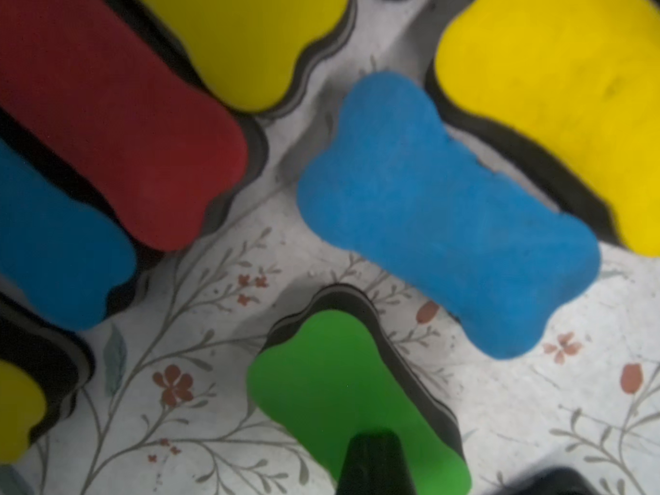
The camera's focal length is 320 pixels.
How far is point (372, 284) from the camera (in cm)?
10.1
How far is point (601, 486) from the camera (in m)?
0.118
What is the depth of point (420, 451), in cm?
9.1
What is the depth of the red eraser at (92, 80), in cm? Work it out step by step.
True span ≈ 3.1 cm
Edge pixels: (41, 139), (134, 33)
Apparent span = √((134 - 41)² + (139 - 33)²) = 141 px
Depth = focal length · true span / apparent span = 320 · 3.1 / 141 = 7.0 cm
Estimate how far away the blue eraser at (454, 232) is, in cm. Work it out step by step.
True span ≈ 6.5 cm
Edge pixels: (336, 135), (552, 313)
Apparent span = √((552 - 336)² + (313 - 135)²) = 280 px
Depth = focal length · true span / apparent span = 320 · 6.5 / 280 = 7.4 cm
